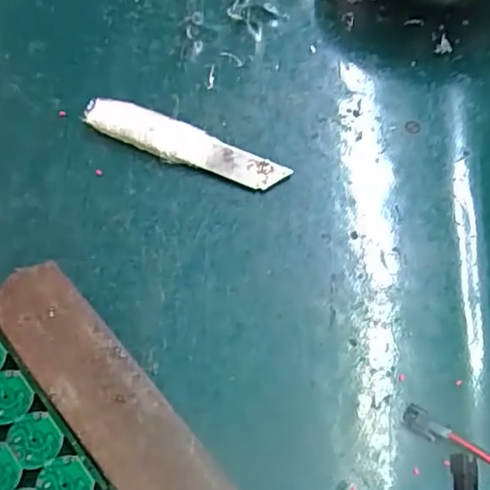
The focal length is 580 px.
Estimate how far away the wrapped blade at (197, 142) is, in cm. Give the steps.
Edges: (87, 105), (280, 182)
Real size: about 10.5 cm
Apparent size = sqrt((280 - 87)^2 + (182 - 105)^2) = 208 px
Distance = focal length * real size / apparent size = 580 * 10.5 / 208 = 29.3 cm
